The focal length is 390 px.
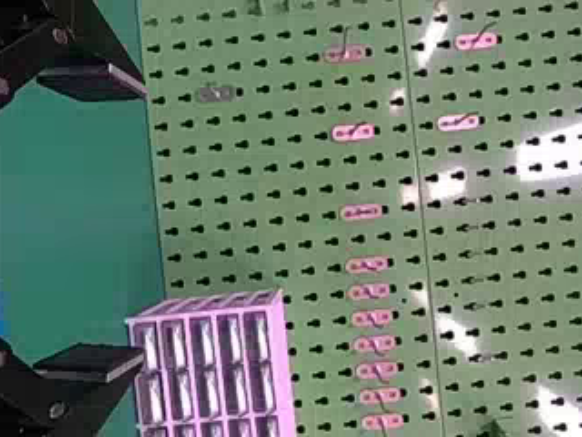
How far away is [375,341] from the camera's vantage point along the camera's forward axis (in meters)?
0.726

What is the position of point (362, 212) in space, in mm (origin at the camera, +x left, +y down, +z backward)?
(-136, -12, -729)

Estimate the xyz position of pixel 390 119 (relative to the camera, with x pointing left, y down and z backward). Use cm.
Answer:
(-18.7, -18.6, -72.5)

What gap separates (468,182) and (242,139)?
43.1 centimetres

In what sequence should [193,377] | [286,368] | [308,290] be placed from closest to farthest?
[193,377] < [286,368] < [308,290]

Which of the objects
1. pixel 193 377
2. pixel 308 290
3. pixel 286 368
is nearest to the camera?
pixel 193 377

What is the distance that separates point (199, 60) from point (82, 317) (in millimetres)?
501

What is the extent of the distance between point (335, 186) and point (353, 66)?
0.228 m

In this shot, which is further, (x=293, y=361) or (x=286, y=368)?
(x=293, y=361)

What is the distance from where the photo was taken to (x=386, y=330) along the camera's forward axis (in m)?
0.725

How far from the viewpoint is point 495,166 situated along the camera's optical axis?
2.325 ft

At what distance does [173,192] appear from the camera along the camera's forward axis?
2.481 ft

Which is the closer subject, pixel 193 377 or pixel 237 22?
pixel 193 377

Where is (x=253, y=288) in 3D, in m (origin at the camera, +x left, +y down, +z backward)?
(0.068, 0.132, -0.745)

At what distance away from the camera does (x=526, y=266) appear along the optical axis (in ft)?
2.310

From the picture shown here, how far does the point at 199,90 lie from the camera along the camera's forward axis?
752 mm

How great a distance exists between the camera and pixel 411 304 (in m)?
0.721

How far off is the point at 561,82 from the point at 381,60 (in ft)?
1.127

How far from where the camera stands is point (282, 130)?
740mm

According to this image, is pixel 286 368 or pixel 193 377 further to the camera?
pixel 286 368

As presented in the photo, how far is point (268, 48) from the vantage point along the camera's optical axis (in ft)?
2.437

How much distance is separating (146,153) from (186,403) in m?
0.414

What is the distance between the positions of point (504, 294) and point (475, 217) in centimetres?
15.5
